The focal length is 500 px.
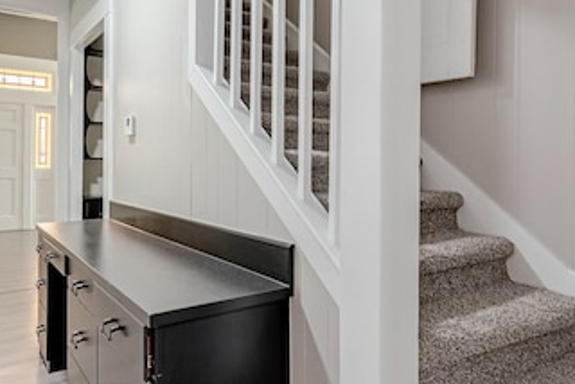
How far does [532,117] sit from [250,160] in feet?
3.53

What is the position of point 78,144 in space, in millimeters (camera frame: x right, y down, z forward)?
(-1734, -407, 4208)

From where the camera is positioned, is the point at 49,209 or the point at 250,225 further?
the point at 49,209

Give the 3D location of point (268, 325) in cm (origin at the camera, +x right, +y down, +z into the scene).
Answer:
(-5, 37, 145)

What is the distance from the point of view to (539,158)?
182cm

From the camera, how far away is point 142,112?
271 cm

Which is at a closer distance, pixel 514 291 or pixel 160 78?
pixel 514 291

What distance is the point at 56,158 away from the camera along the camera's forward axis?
4.33m

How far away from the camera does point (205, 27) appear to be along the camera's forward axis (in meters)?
2.02

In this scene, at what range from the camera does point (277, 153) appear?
152 cm

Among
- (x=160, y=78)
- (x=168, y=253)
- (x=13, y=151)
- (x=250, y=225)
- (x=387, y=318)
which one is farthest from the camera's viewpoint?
(x=13, y=151)

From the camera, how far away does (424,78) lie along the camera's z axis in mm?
2089

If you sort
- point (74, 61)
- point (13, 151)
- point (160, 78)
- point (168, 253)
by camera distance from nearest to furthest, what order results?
1. point (168, 253)
2. point (160, 78)
3. point (74, 61)
4. point (13, 151)

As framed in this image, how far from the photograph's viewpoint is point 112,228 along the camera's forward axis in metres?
2.82

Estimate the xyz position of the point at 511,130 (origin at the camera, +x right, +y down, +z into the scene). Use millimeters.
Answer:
(872, -244, 1905)

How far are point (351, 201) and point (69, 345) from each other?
1.49m

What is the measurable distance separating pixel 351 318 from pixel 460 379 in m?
0.43

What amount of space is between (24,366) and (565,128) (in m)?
2.72

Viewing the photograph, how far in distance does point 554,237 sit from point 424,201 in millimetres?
470

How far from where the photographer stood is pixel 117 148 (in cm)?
316

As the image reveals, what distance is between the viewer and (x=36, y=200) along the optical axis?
738cm

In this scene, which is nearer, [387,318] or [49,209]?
[387,318]

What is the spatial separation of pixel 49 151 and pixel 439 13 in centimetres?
692
